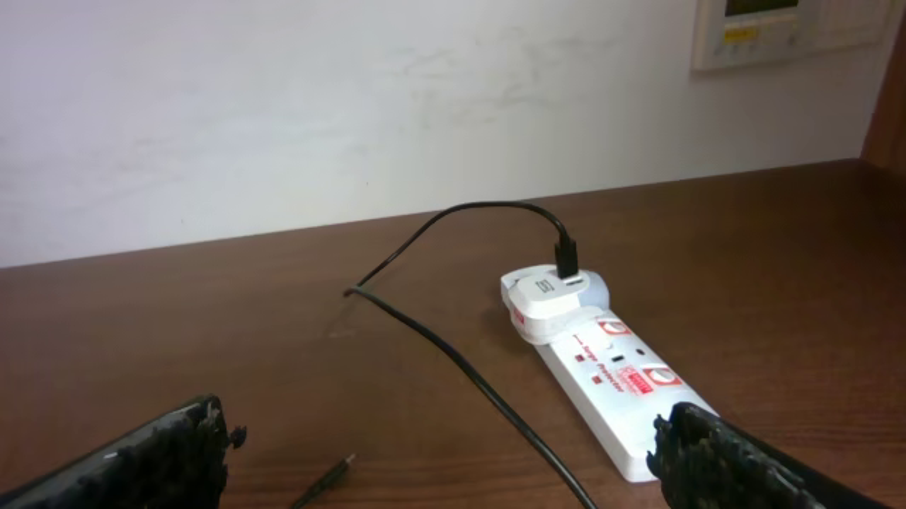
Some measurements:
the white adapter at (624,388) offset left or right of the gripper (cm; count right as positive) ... 10.8
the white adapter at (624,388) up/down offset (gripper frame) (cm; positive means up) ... -12.3
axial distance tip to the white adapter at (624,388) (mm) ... 153
